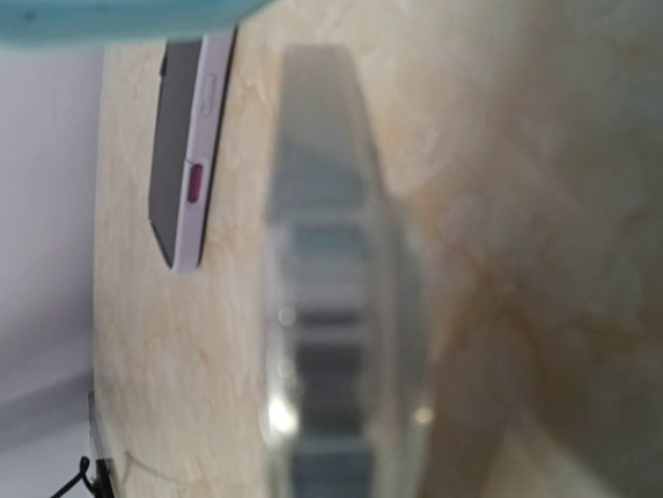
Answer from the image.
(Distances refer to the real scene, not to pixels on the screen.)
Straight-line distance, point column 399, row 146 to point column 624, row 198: six centimetres.
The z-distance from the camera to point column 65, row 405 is seventy-six centimetres.
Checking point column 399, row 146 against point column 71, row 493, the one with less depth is point column 399, row 146.
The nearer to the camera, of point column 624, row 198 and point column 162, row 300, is point column 624, row 198.
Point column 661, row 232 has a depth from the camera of eight centimetres.
